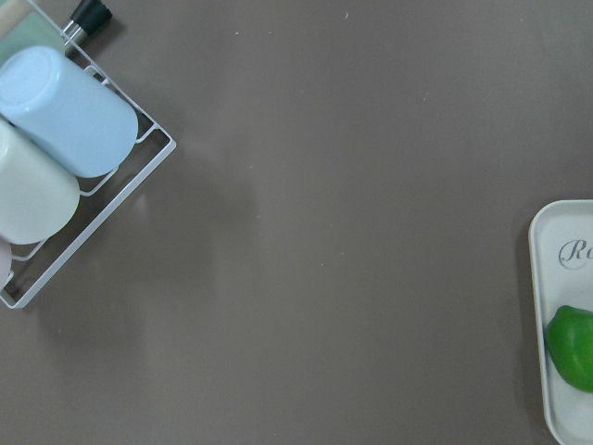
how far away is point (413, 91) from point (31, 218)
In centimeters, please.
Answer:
36.7 centimetres
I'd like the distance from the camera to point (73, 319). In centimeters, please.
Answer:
42.3 centimetres
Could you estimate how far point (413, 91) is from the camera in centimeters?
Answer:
44.1 centimetres
